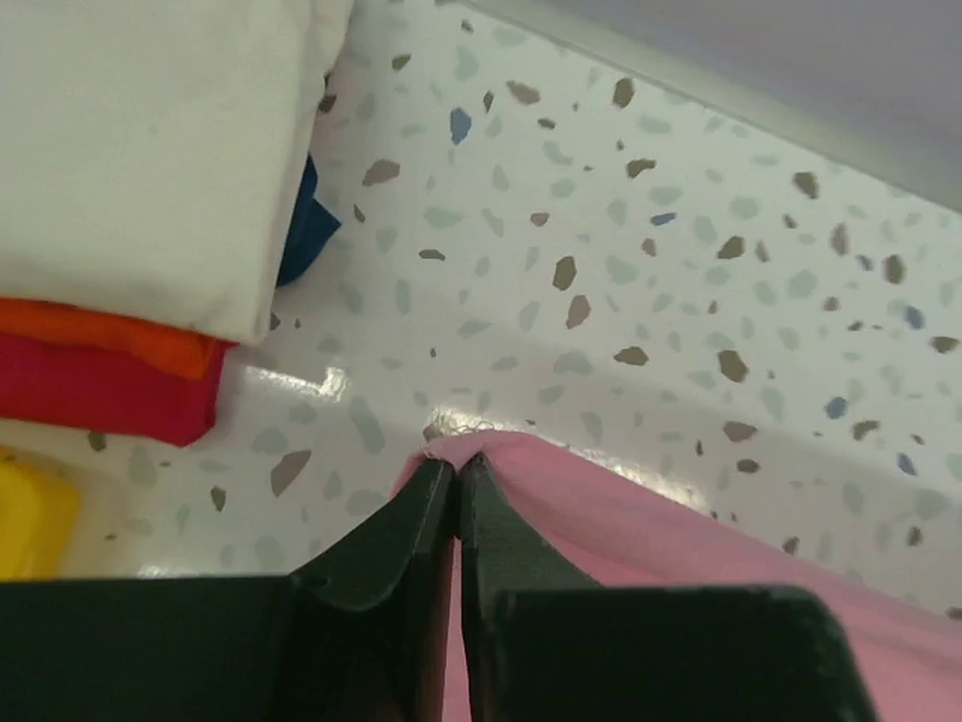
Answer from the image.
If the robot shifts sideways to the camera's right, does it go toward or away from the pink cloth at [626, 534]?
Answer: toward
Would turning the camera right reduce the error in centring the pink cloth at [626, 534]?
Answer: yes
